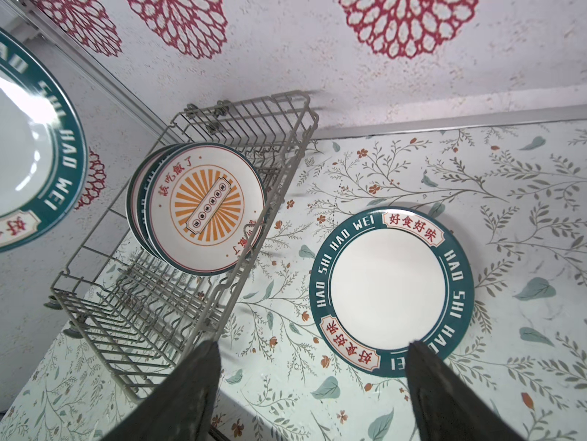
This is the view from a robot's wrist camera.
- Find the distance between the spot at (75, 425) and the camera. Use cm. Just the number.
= 45.0
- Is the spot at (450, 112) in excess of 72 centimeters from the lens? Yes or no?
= No.
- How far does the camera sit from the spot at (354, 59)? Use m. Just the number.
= 0.371
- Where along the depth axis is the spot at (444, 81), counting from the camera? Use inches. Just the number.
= 13.3
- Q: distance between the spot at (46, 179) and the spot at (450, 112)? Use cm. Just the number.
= 49.8
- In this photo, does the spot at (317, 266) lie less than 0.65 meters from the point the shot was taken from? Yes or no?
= Yes.
